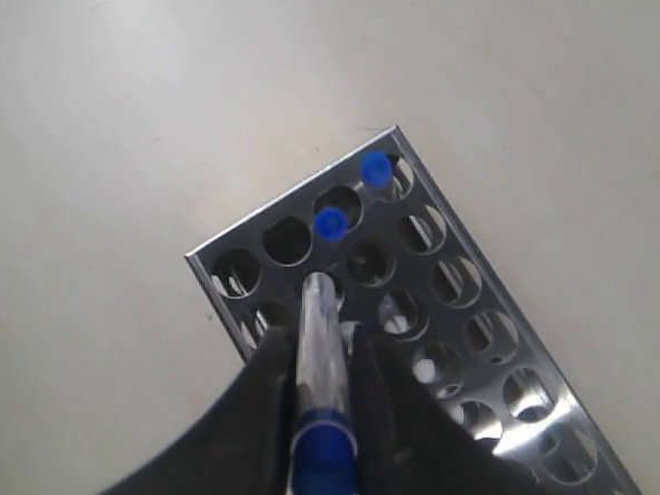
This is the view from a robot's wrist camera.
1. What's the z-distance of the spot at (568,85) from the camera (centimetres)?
33.0 centimetres
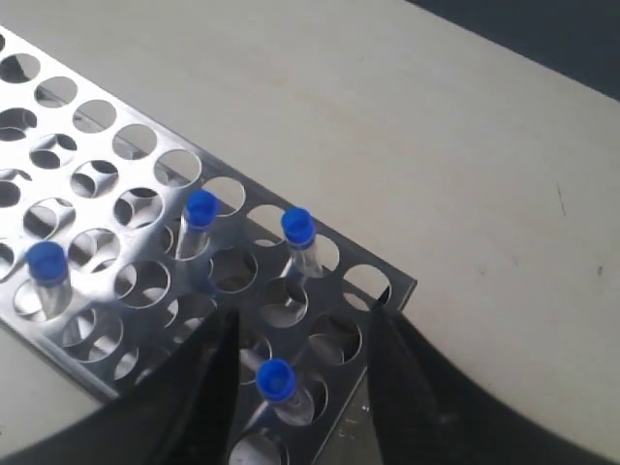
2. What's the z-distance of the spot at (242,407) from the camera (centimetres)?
17.4 centimetres
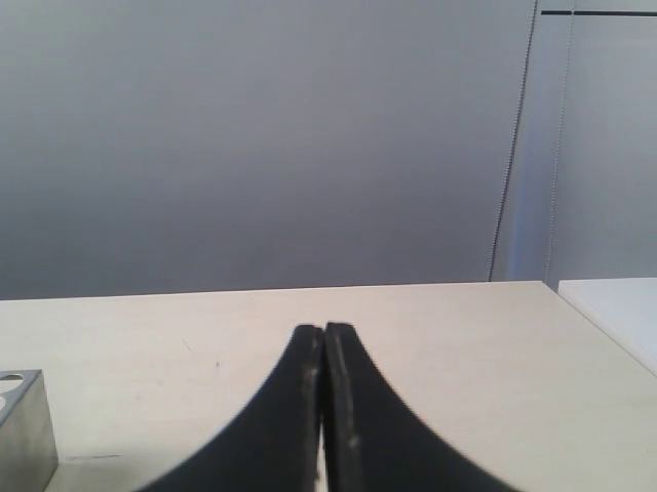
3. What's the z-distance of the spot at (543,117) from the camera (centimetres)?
94.0 centimetres
